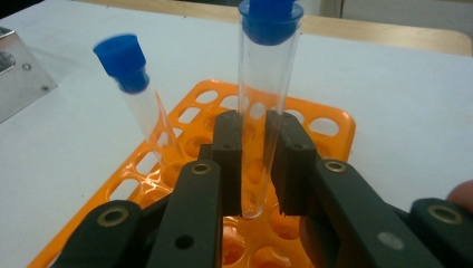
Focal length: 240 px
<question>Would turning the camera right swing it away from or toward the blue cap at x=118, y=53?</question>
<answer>away from</answer>
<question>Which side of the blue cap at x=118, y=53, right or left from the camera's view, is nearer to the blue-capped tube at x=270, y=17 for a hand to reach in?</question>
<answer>right</answer>
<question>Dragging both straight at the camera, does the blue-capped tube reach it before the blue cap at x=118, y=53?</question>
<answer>yes</answer>
